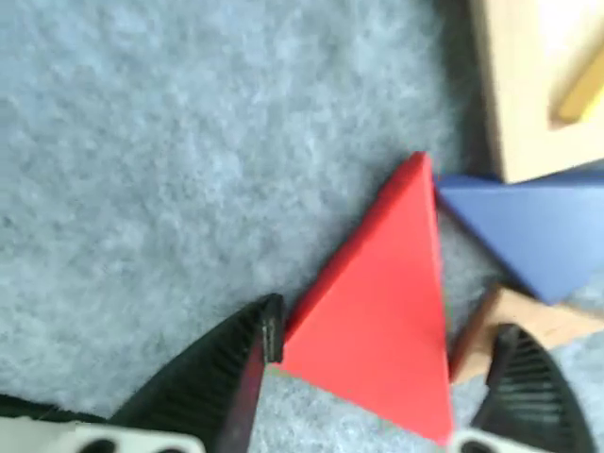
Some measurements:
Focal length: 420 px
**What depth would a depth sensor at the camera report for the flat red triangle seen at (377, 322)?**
120mm.

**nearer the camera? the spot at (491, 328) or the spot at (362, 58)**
The spot at (362, 58).

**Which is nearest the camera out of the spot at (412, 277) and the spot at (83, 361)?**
The spot at (412, 277).

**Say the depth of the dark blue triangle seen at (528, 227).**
108mm.

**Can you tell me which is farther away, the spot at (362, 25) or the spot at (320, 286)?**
The spot at (320, 286).

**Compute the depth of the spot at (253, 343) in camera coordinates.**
103mm.

